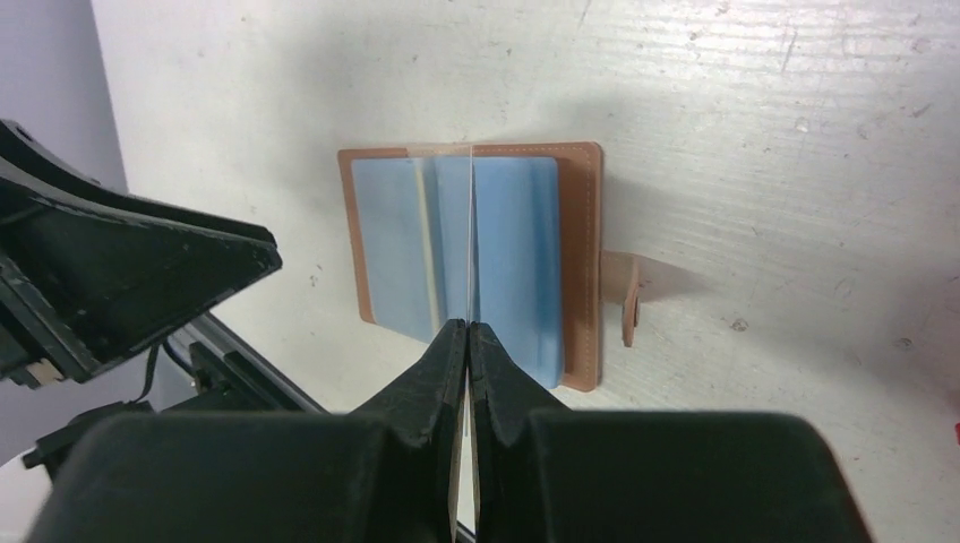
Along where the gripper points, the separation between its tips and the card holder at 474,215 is 7.8 centimeters.
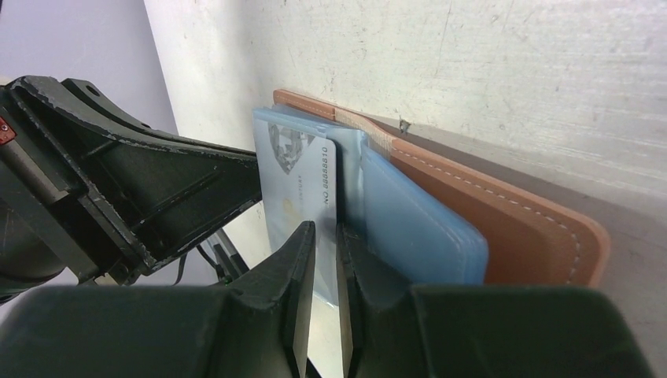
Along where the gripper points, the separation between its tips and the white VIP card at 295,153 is 2.5 centimeters.
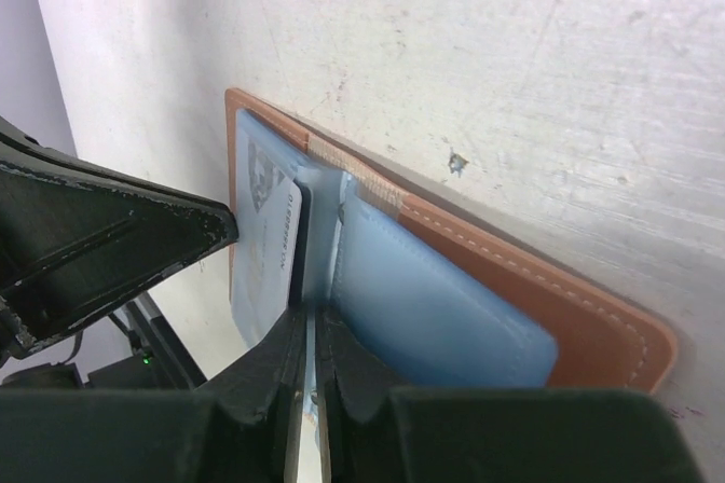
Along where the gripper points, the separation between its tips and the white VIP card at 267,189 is 3.3 centimeters.
